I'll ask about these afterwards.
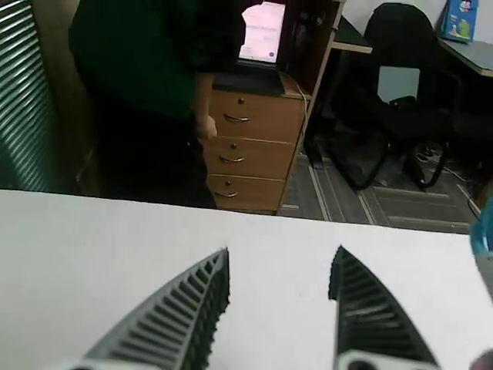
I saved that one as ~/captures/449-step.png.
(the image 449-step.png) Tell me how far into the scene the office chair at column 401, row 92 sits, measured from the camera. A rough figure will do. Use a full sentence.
The camera is separated from the office chair at column 401, row 92 by 160 centimetres.
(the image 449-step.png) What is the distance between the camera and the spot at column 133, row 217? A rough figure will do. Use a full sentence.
The distance from the camera to the spot at column 133, row 217 is 51 centimetres.
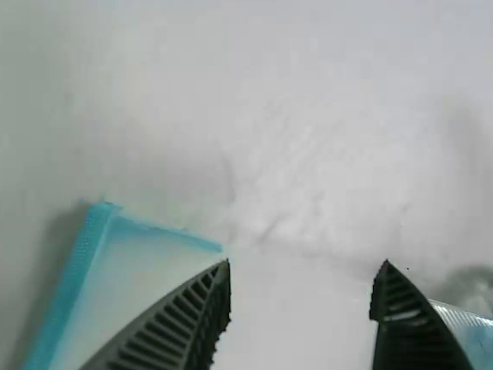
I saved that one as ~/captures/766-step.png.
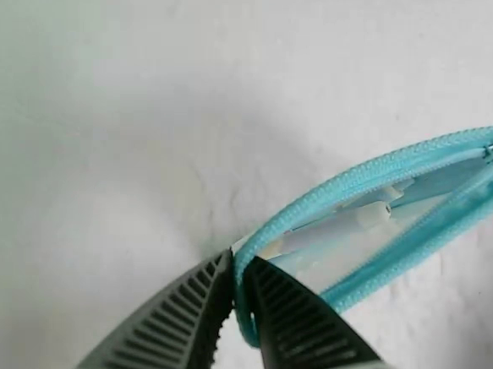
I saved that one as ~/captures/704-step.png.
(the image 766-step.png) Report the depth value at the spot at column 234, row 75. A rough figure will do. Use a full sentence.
By my estimate, the spot at column 234, row 75 is 23 centimetres from the camera.
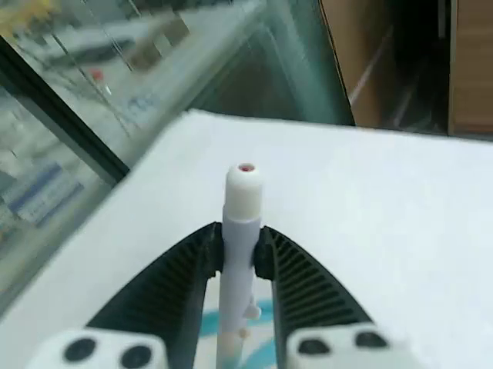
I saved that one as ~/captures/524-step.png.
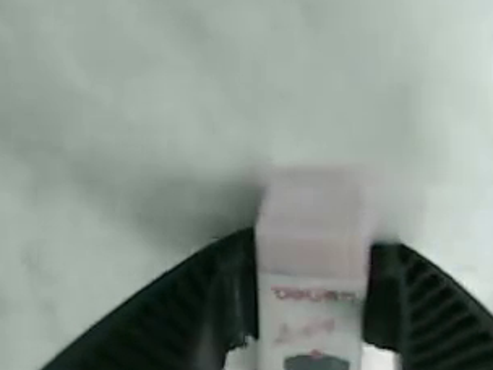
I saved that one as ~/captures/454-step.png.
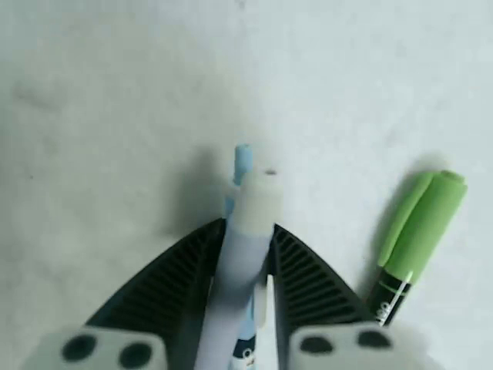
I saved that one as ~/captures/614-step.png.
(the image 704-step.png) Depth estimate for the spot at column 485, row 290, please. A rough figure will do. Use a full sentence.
The spot at column 485, row 290 appears at a camera distance of 31 centimetres.
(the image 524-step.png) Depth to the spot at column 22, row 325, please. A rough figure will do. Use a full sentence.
Relative to the camera, the spot at column 22, row 325 sits at a depth of 51 centimetres.
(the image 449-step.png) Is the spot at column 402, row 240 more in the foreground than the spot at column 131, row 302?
no
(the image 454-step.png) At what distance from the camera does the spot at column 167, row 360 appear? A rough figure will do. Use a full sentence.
Seen from the camera, the spot at column 167, row 360 lies at a depth of 11 centimetres.
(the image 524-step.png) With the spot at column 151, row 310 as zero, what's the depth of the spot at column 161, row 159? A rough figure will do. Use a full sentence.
Taking the spot at column 151, row 310 as the reference, the spot at column 161, row 159 is farther away by 54 centimetres.
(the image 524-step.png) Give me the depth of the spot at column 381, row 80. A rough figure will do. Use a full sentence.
From the lens, the spot at column 381, row 80 is about 125 centimetres away.
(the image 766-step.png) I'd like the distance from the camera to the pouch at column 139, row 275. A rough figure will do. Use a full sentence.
Measured from the camera, the pouch at column 139, row 275 is 18 centimetres away.
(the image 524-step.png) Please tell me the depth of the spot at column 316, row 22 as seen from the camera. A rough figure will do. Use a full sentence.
The distance between the lens and the spot at column 316, row 22 is 91 centimetres.
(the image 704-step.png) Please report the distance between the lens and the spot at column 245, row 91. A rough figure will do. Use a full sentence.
By my estimate, the spot at column 245, row 91 is 35 centimetres from the camera.
